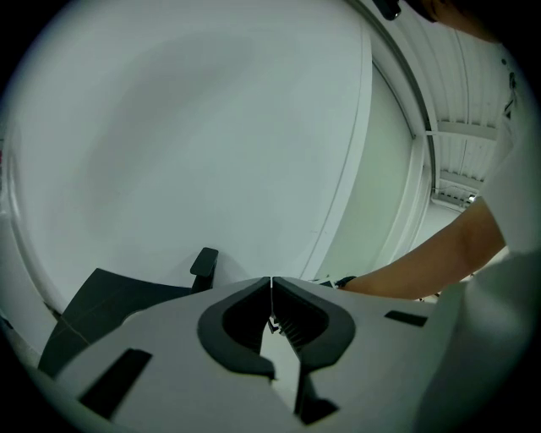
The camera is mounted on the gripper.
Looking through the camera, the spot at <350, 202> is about 75.5 cm away.
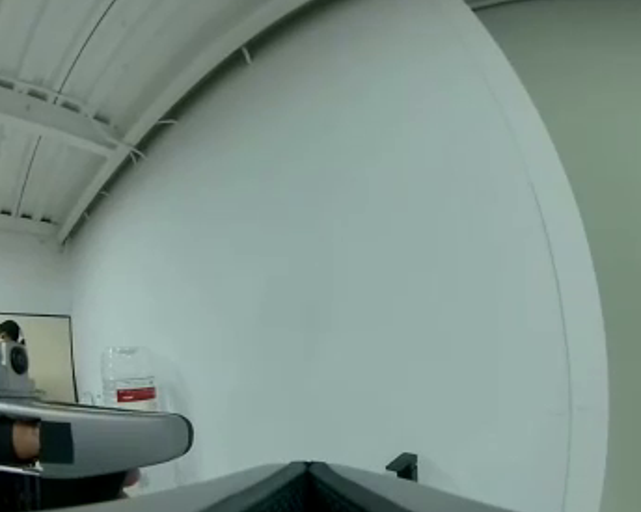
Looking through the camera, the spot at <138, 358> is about 114.1 cm away.
